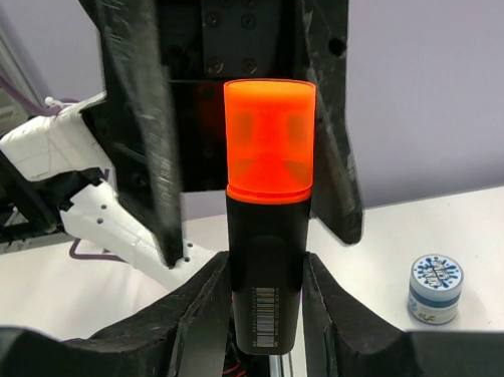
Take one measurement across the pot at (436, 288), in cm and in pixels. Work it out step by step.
Physical size ~ 6.2 cm
Edges: (409, 285), (460, 293)
Size in pixels = sqrt((460 - 409)**2 + (293 - 285)**2) = 52 px
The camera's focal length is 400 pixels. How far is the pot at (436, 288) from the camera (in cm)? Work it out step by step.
Distance from the camera = focal length * physical size / size in pixels = 400 * 6.2 / 52 = 47.7 cm
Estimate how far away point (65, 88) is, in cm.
58.1
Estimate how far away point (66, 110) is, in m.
0.34
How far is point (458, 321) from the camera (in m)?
0.52
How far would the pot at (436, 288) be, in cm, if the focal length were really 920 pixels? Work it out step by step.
Distance from the camera = focal length * physical size / size in pixels = 920 * 6.2 / 52 = 109.7 cm
